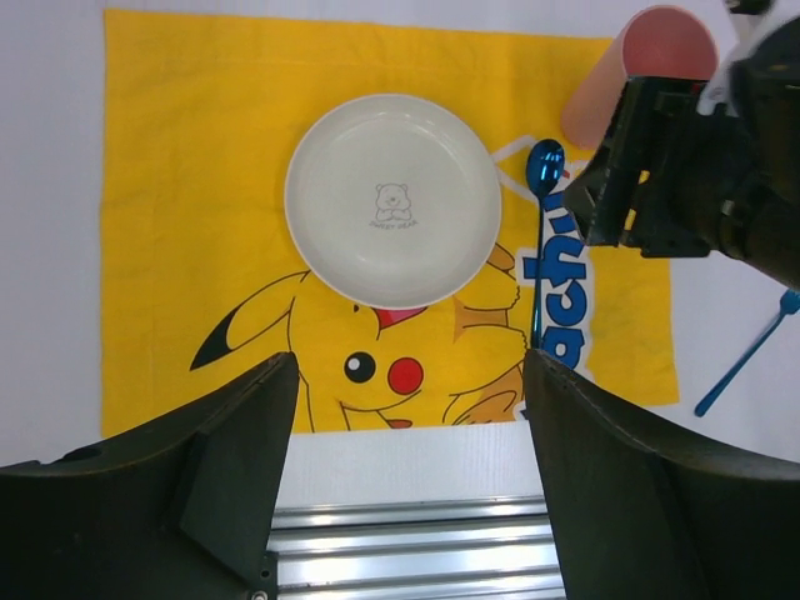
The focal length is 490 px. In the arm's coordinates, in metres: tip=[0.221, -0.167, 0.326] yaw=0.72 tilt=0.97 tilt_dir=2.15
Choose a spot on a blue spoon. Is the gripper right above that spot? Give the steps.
Blue spoon: at (545, 159)
Spot straight below the gripper: (349, 350)
Offset right in the picture ≈ 0.186 m
Offset up in the picture ≈ 0.182 m
Picture right, in the arm's axes = (cos(yaw), sin(yaw)) = (cos(0.72), sin(0.72)) = (0.752, 0.659)
Picture up, in the arm's axes = (-sin(yaw), cos(yaw)) = (-0.659, 0.752)
Move = offset right * picture right + offset up * picture up = 0.186 * (0.752, 0.659) + 0.182 * (-0.659, 0.752) = (0.020, 0.259) m
Target = tip + move = (0.221, -0.167) + (0.020, 0.259) = (0.241, 0.092) m
Length of the move = sqrt(0.020^2 + 0.259^2) = 0.260 m
Lined up (within 0.02 m)? 0.260 >= 0.02, so no
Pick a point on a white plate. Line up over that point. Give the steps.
White plate: at (395, 203)
Spot straight below the gripper: (349, 350)
Offset right in the picture ≈ 0.043 m
Offset up in the picture ≈ 0.139 m
Picture right, in the arm's axes = (cos(yaw), sin(yaw)) = (cos(0.72), sin(0.72)) = (0.752, 0.659)
Picture up, in the arm's axes = (-sin(yaw), cos(yaw)) = (-0.659, 0.752)
Move = offset right * picture right + offset up * picture up = 0.043 * (0.752, 0.659) + 0.139 * (-0.659, 0.752) = (-0.059, 0.133) m
Target = tip + move = (0.221, -0.167) + (-0.059, 0.133) = (0.162, -0.034) m
Length of the move = sqrt((-0.059)^2 + 0.133^2) = 0.145 m
Already lined up (within 0.02 m)? 0.145 >= 0.02, so no
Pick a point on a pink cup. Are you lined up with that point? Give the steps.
Pink cup: at (663, 43)
Spot straight below the gripper: (349, 350)
Offset right in the picture ≈ 0.258 m
Offset up in the picture ≈ 0.259 m
Picture right, in the arm's axes = (cos(yaw), sin(yaw)) = (cos(0.72), sin(0.72)) = (0.752, 0.659)
Picture up, in the arm's axes = (-sin(yaw), cos(yaw)) = (-0.659, 0.752)
Move = offset right * picture right + offset up * picture up = 0.258 * (0.752, 0.659) + 0.259 * (-0.659, 0.752) = (0.023, 0.365) m
Target = tip + move = (0.221, -0.167) + (0.023, 0.365) = (0.244, 0.198) m
Length of the move = sqrt(0.023^2 + 0.365^2) = 0.366 m
Lined up (within 0.02 m)? 0.366 >= 0.02, so no
